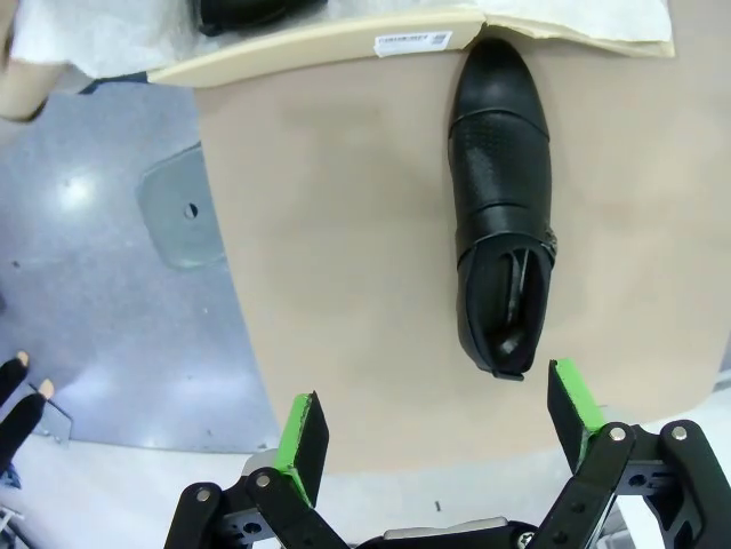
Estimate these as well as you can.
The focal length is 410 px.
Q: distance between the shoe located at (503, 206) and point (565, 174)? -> It's about 0.119 m.
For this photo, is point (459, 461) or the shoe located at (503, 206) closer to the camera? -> the shoe located at (503, 206)
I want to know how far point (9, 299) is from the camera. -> Depth: 1.460 m.
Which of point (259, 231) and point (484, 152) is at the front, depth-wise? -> I'd say point (484, 152).
